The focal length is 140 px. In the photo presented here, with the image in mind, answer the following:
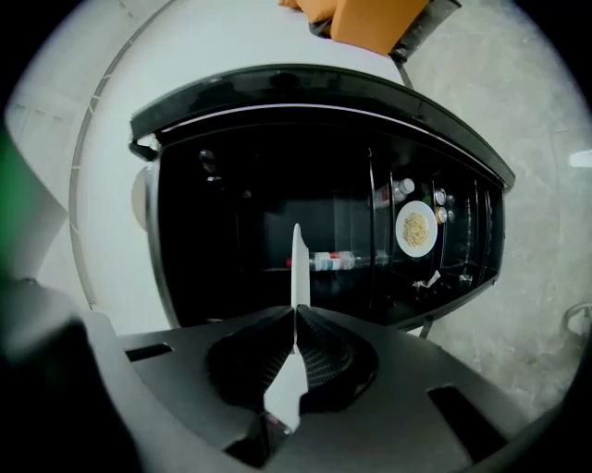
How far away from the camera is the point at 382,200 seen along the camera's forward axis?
0.386 meters

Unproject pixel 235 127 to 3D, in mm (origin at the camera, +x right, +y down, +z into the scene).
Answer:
(-84, -151, 152)

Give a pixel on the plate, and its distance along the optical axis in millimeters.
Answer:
(416, 229), 304 millimeters

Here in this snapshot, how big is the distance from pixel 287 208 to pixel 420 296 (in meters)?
0.454

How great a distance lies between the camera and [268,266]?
1.551 feet

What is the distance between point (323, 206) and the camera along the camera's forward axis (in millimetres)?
463

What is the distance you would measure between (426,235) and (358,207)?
239 mm

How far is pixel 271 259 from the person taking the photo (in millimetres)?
473

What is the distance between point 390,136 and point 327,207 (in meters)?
0.306

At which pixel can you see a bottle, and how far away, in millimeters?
(333, 261), 431 millimeters

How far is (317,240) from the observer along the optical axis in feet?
1.555

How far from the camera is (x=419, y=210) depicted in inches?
11.60

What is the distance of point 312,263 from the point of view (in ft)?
1.455

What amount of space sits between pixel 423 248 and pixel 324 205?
1.054 feet

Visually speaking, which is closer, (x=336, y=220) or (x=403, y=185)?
(x=403, y=185)

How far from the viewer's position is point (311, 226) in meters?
0.469

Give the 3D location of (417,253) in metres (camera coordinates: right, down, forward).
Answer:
(0.324, 0.043, 0.307)

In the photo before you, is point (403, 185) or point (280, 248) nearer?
point (403, 185)
